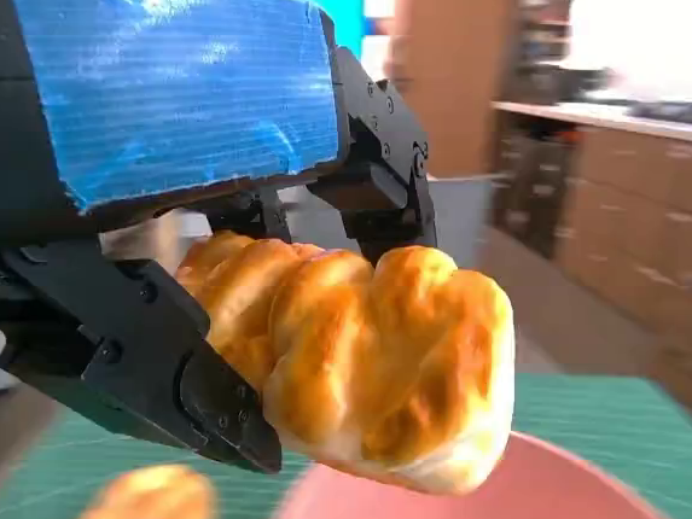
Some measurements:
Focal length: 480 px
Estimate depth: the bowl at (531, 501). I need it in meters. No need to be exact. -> 0.3 m
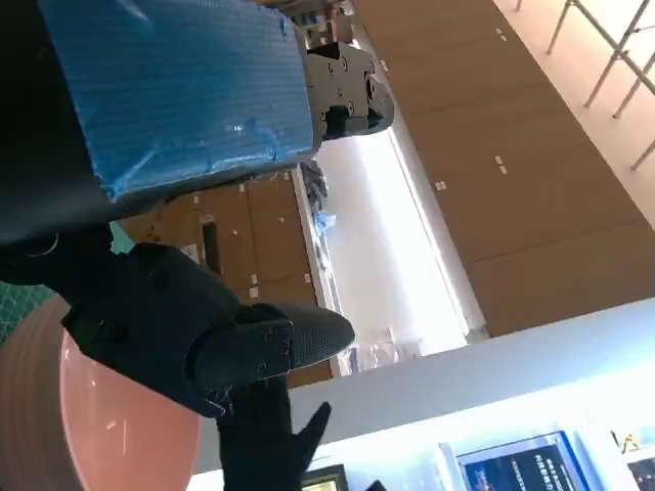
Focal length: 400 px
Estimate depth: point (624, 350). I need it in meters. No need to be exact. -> 0.9 m
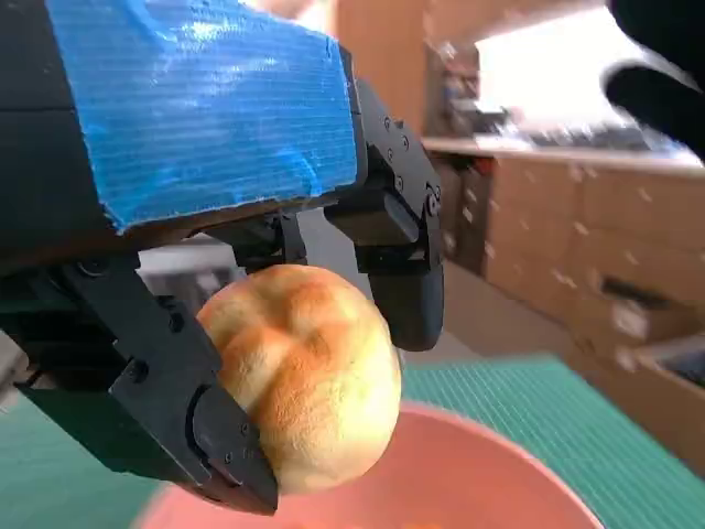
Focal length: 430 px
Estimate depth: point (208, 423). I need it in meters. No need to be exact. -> 0.1 m
